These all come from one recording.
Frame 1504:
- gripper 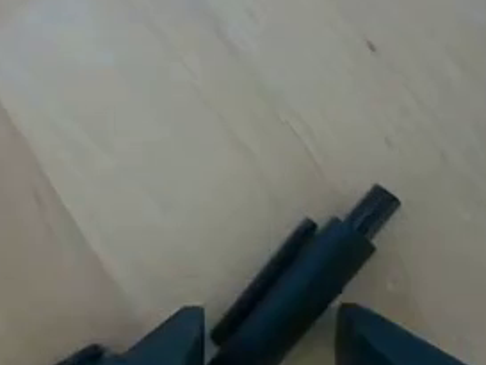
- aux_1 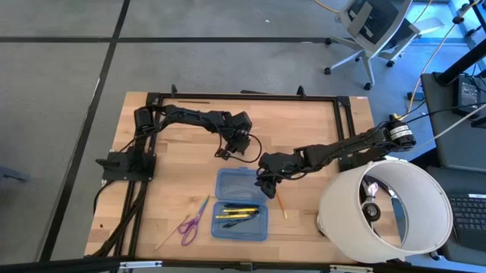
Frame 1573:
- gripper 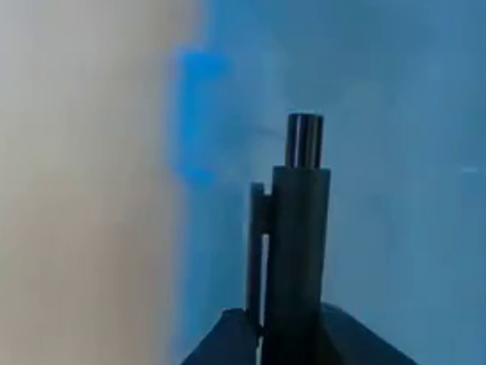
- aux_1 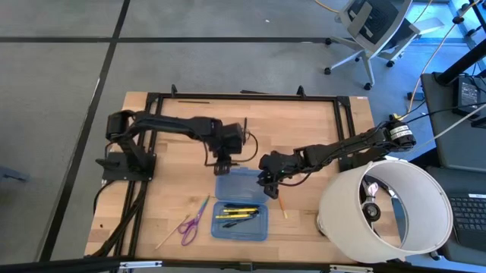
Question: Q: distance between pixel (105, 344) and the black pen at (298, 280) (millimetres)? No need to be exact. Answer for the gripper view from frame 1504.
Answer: 41

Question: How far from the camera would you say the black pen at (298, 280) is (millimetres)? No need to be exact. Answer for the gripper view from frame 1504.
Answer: 102

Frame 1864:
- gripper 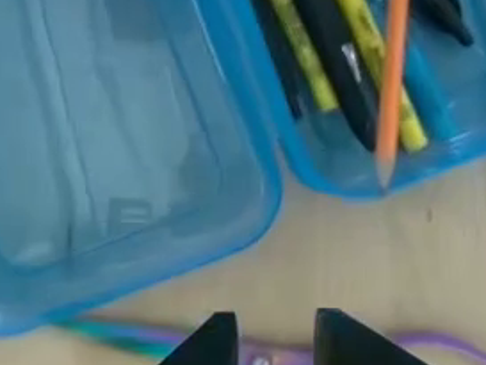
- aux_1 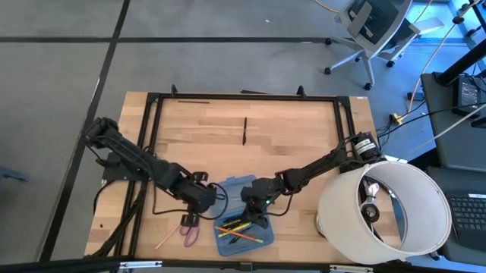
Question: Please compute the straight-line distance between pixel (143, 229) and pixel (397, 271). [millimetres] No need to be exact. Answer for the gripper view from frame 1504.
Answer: 49

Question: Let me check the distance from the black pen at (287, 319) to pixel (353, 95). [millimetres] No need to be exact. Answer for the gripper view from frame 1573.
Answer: 140

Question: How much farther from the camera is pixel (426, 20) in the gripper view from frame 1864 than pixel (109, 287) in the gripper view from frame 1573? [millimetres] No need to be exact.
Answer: 80

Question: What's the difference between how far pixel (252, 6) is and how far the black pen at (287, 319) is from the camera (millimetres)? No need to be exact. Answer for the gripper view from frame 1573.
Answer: 116

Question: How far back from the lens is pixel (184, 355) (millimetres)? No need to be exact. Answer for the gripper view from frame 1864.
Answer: 81

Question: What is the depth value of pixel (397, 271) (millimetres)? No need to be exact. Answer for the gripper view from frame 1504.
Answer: 107

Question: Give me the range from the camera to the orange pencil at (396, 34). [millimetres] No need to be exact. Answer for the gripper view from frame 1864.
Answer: 235

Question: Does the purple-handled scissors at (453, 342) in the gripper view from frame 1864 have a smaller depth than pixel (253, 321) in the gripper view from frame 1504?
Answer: Nope

